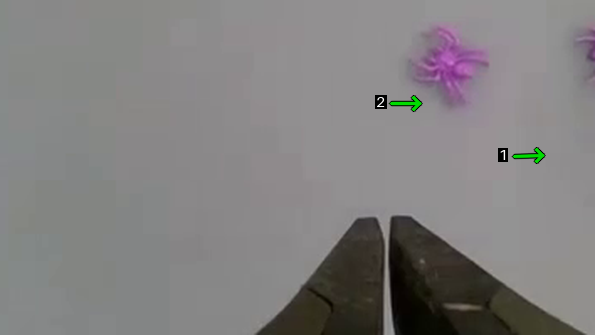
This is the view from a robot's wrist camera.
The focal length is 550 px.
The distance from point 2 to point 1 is 5.6 cm.
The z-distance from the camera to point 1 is 21.8 cm.
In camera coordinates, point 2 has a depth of 21.2 cm.
